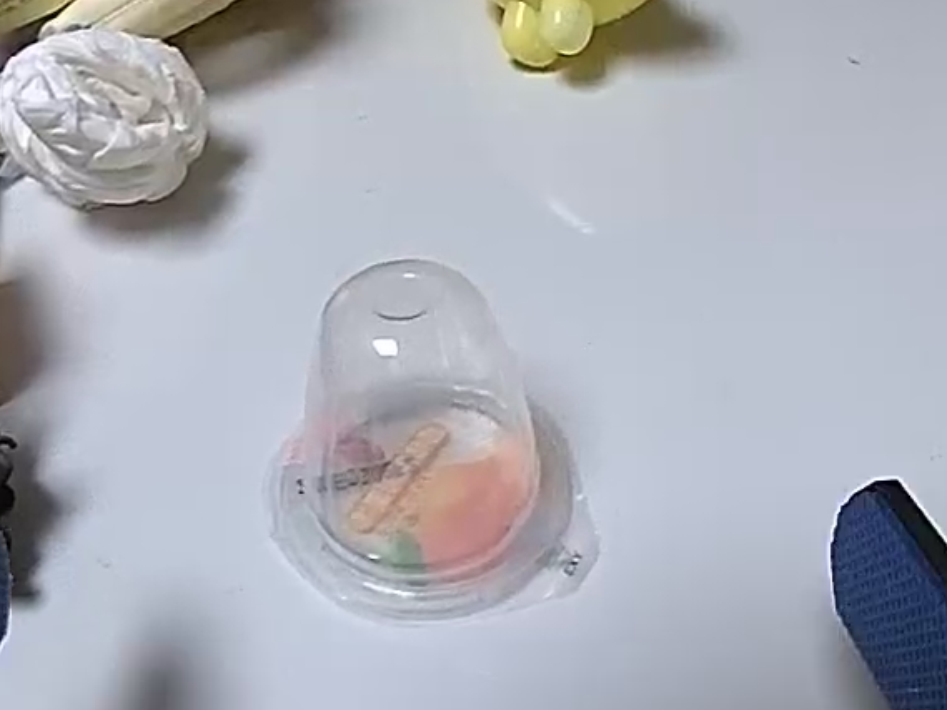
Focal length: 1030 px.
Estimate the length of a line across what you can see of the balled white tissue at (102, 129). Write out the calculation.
Actual size ≈ 3.6 cm
Opposite edges: (91, 27), (111, 207)
Size in the image = √((111 − 91)² + (207 − 27)²) = 181 px
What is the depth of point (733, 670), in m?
0.133
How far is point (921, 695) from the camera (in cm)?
8.6
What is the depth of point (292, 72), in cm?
25.3
